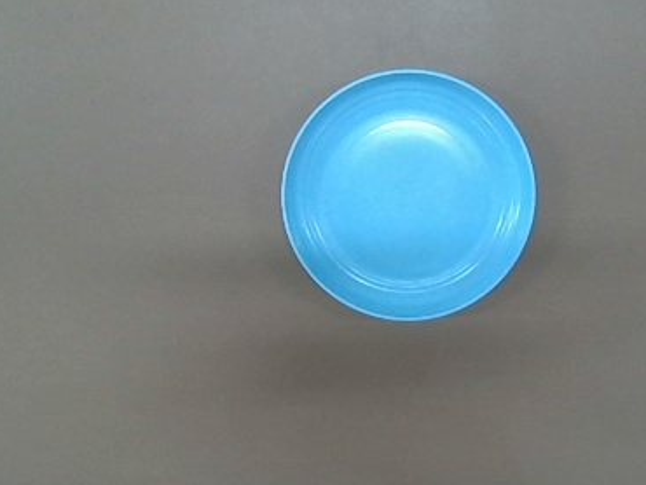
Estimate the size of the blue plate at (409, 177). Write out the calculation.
Real size ≈ 19.5 cm
Opposite edges: (283, 195), (535, 195)
Size in pixels = 535 − 283 = 252 px
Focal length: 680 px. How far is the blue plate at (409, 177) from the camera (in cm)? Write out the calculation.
Depth = focal length × real size / size in pixels = 680 × 19.5 / 252 = 52.6 cm
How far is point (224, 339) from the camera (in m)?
0.584
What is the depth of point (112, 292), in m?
0.580
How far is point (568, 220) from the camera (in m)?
0.549
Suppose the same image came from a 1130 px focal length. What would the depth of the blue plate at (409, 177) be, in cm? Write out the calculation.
Depth = focal length × real size / size in pixels = 1130 × 19.5 / 252 = 87.4 cm
